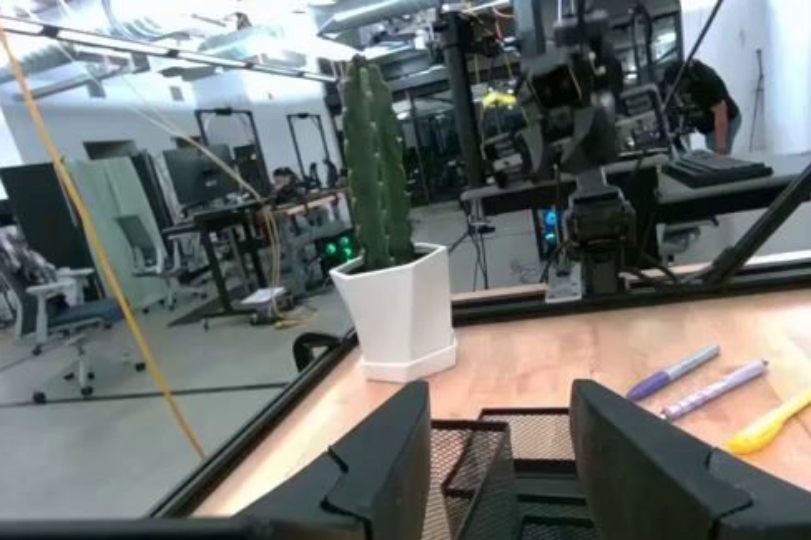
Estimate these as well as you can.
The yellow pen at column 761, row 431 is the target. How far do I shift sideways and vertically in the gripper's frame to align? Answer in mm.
Right: 230 millimetres, down: 174 millimetres.
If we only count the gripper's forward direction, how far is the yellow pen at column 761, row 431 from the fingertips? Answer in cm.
Approximately 25.5 centimetres.
